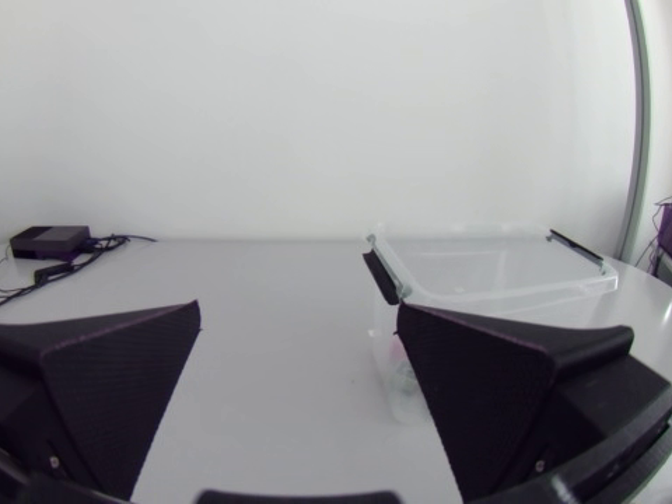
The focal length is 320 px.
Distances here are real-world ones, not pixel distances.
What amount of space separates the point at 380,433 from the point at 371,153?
616 mm

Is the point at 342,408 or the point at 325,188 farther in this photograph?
the point at 325,188

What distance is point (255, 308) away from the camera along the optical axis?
50.1 centimetres

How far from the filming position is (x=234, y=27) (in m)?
0.56

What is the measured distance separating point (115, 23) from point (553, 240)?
1.01 meters

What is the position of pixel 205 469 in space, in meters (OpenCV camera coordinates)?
(-0.114, 0.210, 0.230)

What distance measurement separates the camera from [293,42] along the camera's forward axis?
60.2 centimetres

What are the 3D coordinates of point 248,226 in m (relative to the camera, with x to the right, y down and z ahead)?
(-0.216, -0.063, 0.762)

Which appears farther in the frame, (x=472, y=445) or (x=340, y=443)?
(x=340, y=443)

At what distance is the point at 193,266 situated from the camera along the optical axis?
621mm

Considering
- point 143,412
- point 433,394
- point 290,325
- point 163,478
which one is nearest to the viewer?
point 143,412

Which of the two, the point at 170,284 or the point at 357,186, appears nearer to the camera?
the point at 170,284

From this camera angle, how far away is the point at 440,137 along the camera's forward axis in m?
0.75

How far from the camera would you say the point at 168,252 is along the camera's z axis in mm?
671

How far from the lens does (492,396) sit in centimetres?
5.9

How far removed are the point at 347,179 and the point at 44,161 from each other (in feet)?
2.83

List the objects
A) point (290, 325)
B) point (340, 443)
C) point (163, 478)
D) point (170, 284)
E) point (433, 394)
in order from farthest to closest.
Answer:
point (170, 284)
point (290, 325)
point (340, 443)
point (163, 478)
point (433, 394)

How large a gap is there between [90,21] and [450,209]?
110.4 centimetres

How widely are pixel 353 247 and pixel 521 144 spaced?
59.3 cm

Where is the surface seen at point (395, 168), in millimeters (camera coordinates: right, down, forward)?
(151, -204, 761)

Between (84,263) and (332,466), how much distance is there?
0.67 meters

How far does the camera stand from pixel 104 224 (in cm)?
69.1

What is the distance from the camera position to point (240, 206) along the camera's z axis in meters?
0.74
